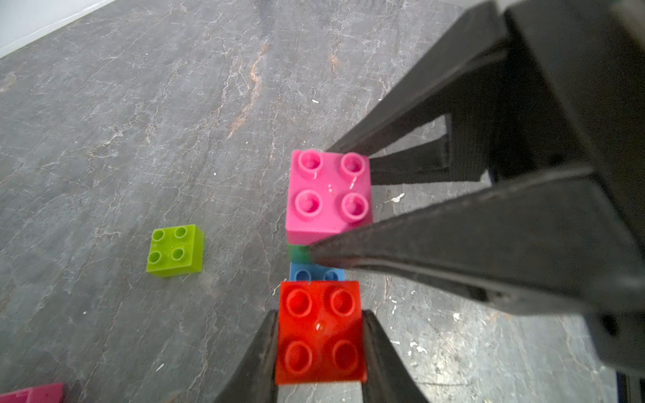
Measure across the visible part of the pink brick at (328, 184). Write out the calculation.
Actual span ≈ 3.2 cm
Edges: (328, 152), (328, 237)
Span in pixels = 237 − 152 = 85 px
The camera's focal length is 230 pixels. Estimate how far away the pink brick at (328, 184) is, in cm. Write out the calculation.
Distance = focal length × actual span ÷ span in pixels = 230 × 3.2 ÷ 85 = 8.7 cm
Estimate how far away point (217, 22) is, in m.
0.349
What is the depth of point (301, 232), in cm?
8.1
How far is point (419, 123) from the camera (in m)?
0.078
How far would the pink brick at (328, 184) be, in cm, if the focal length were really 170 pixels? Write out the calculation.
Distance = focal length × actual span ÷ span in pixels = 170 × 3.2 ÷ 85 = 6.4 cm
